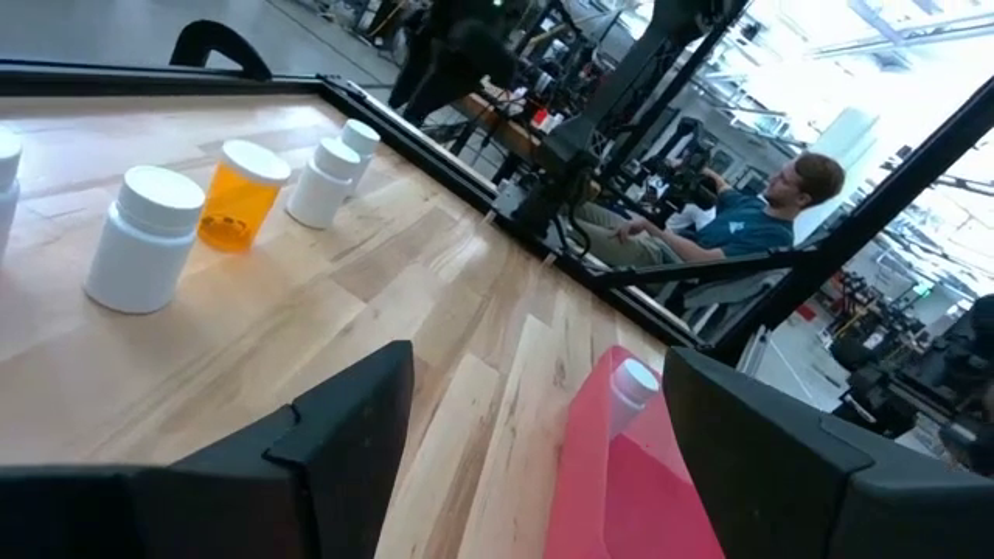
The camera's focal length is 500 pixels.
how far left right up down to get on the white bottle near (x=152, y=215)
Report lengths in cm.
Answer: Left by 17.7 centimetres, then up by 0.5 centimetres.
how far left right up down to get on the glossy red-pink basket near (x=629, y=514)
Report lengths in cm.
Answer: Right by 8.8 centimetres, then down by 24.2 centimetres.
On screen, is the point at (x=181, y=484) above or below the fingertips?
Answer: Below.
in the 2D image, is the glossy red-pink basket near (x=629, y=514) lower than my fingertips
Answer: Yes.
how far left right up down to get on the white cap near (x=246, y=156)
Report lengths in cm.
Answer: Left by 17.8 centimetres, then up by 2.2 centimetres.
